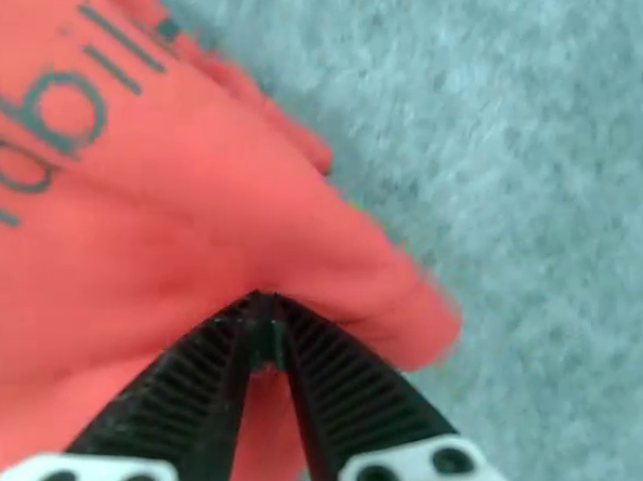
sensor-to-pixel (x=351, y=326) distance: 5.3 inches.
sensor-to-pixel (x=581, y=336) distance: 6.0 inches.
sensor-to-pixel (x=372, y=130) distance: 4.9 inches.
sensor-to-pixel (x=390, y=65) distance: 4.7 inches.
sensor-to-pixel (x=549, y=198) distance: 5.3 inches.
